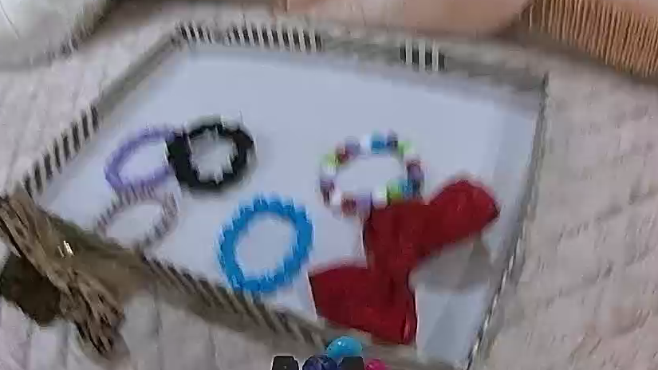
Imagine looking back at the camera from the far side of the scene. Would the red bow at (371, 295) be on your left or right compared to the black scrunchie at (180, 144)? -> left
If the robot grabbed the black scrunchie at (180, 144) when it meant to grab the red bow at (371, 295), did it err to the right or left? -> left
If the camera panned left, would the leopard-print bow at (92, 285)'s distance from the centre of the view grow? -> no
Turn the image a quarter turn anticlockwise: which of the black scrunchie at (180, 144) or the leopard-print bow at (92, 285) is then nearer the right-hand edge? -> the leopard-print bow
